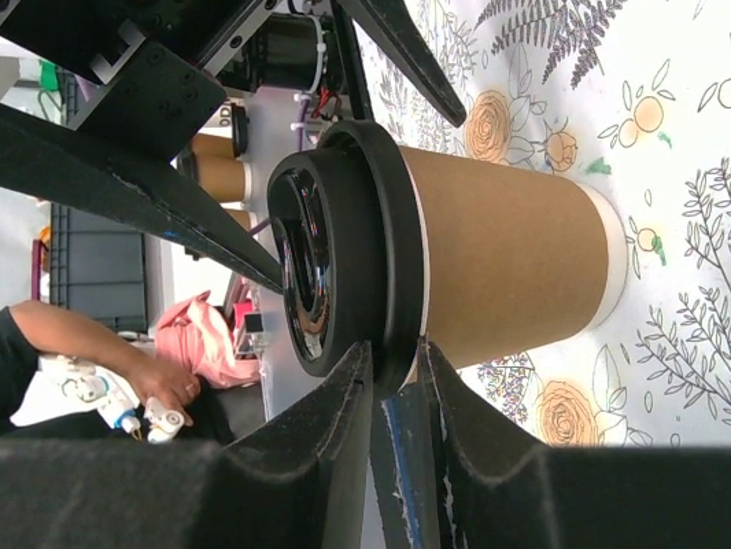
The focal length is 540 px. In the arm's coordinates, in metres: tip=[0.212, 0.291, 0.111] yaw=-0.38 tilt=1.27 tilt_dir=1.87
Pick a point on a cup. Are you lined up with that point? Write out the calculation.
Cup: at (498, 261)
Going straight down, the gripper lands at: (394, 353)
Gap right in the image ~ 0.002 m
Gap up in the image ~ 0.025 m
Image right, in the arm's axes = (cos(yaw), sin(yaw)) = (cos(-0.38), sin(-0.38)) = (0.929, -0.371)
Image up, in the arm's axes = (-sin(yaw), cos(yaw)) = (0.371, 0.929)
Move = gap right * image right + gap up * image up = 0.002 * (0.929, -0.371) + 0.025 * (0.371, 0.929) = (0.011, 0.022) m
Target = tip + move = (0.212, 0.291) + (0.011, 0.022) = (0.223, 0.313) m
Distance to move = sqrt(0.011**2 + 0.022**2) = 0.025 m
Lined up (within 0.02 m)? 0.025 >= 0.02, so no
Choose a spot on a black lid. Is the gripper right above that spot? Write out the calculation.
Black lid: at (342, 202)
Going straight down, the gripper lands at: (394, 353)
Gap right in the image ~ -0.002 m
Gap up in the image ~ 0.041 m
Image right, in the arm's axes = (cos(yaw), sin(yaw)) = (cos(-0.38), sin(-0.38)) = (0.929, -0.371)
Image up, in the arm's axes = (-sin(yaw), cos(yaw)) = (0.371, 0.929)
Move = gap right * image right + gap up * image up = -0.002 * (0.929, -0.371) + 0.041 * (0.371, 0.929) = (0.013, 0.039) m
Target = tip + move = (0.212, 0.291) + (0.013, 0.039) = (0.225, 0.330) m
Distance to move = sqrt(0.013**2 + 0.039**2) = 0.041 m
Lined up (within 0.02 m)? 0.041 >= 0.02, so no
